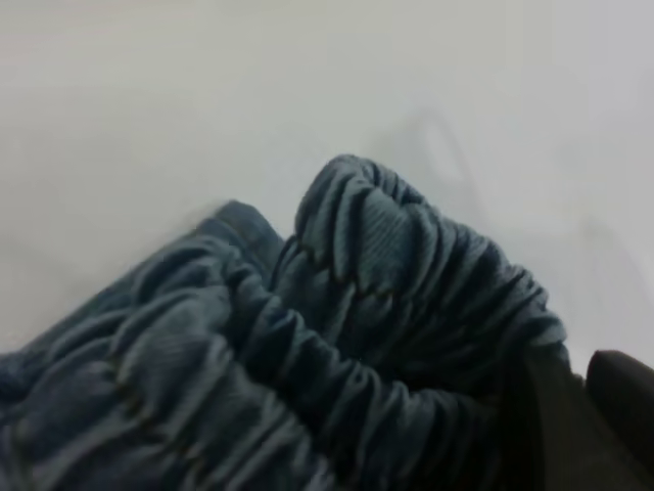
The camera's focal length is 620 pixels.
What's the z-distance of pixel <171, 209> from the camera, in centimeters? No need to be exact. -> 31
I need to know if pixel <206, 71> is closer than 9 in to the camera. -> No.
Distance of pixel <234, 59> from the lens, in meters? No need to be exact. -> 0.36
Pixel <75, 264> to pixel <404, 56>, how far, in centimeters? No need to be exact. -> 25
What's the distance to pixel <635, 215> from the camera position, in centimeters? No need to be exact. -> 45
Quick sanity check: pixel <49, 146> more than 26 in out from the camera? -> No.
